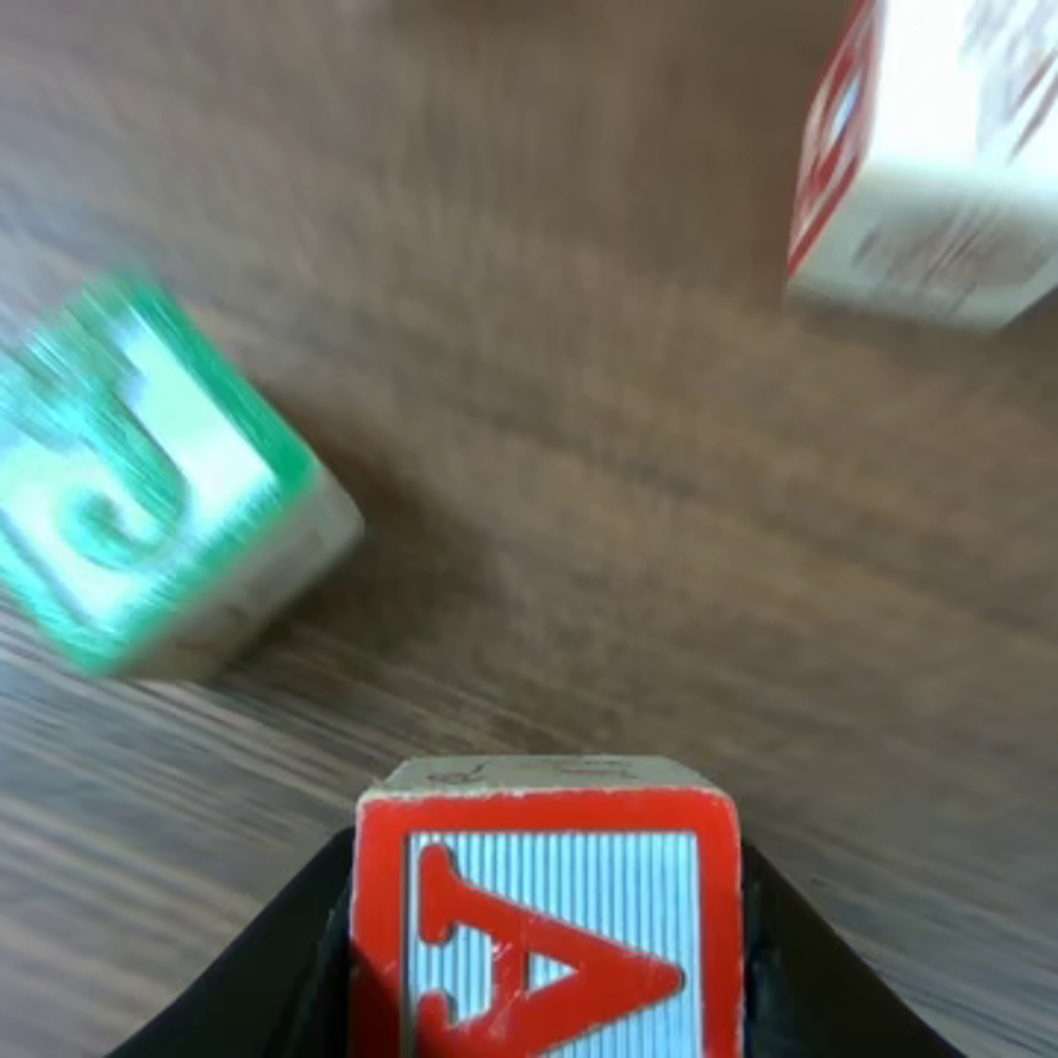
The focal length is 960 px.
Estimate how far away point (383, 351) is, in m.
0.127
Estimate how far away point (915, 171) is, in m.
0.102
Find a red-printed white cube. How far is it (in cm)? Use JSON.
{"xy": [548, 865], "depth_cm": 7.8}
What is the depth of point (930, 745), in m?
0.120
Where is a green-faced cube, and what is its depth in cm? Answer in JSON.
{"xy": [113, 465], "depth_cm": 9.1}
